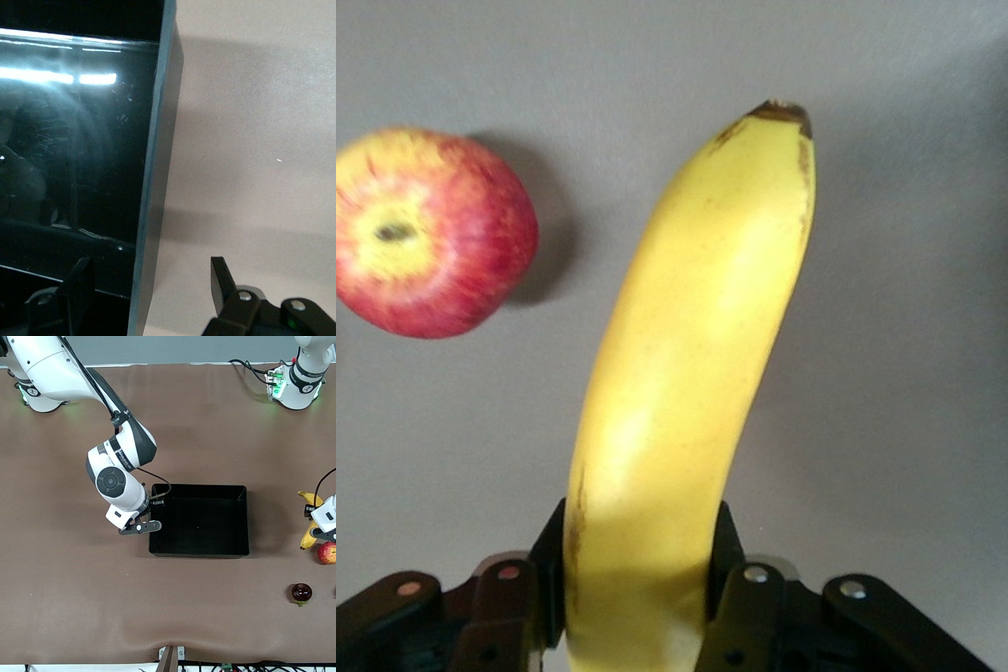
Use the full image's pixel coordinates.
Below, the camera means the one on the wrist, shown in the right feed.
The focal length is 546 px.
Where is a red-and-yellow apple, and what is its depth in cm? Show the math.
Position in the image: (421, 232)
Edges: (345, 303), (494, 154)
Size in pixels = sqrt((494 - 345)^2 + (303 - 154)^2) = 211 px
Physical size ≈ 7.3 cm
Depth = focal length * physical size / size in pixels = 546 * 7.3 / 211 = 18.9 cm
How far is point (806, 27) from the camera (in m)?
0.209
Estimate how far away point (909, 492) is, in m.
0.265
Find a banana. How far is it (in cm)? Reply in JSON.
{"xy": [688, 381], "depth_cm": 11.1}
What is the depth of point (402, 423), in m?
0.267
